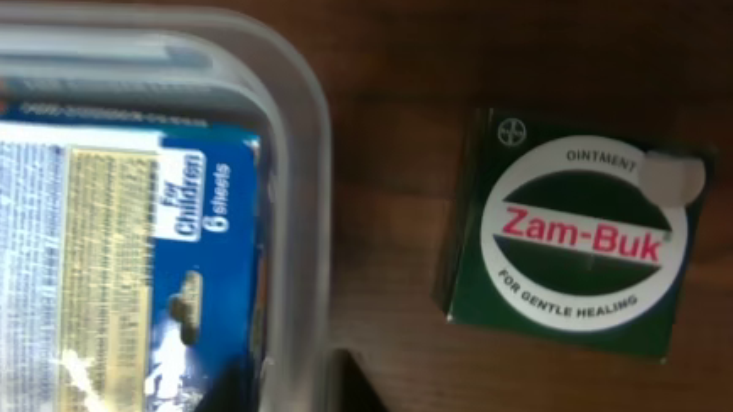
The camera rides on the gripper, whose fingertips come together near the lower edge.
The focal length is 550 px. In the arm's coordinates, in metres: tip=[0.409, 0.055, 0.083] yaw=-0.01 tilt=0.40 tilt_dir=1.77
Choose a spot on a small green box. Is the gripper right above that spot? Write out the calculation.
Small green box: at (581, 198)
Going straight down, the gripper lands at: (314, 284)
Offset right in the image ≈ 0.077 m
Offset up in the image ≈ 0.032 m
Image right, in the arm's axes = (cos(yaw), sin(yaw)) = (cos(-0.01), sin(-0.01)) = (1.000, -0.010)
Image up, in the arm's axes = (-sin(yaw), cos(yaw)) = (0.010, 1.000)
Move = offset right * image right + offset up * image up = 0.077 * (1.000, -0.010) + 0.032 * (0.010, 1.000) = (0.077, 0.031) m
Goal = tip + move = (0.409, 0.055) + (0.077, 0.031) = (0.486, 0.086) m
Length of the move = sqrt(0.077^2 + 0.031^2) = 0.083 m
Lined up (within 0.02 m)? 0.083 >= 0.02, so no
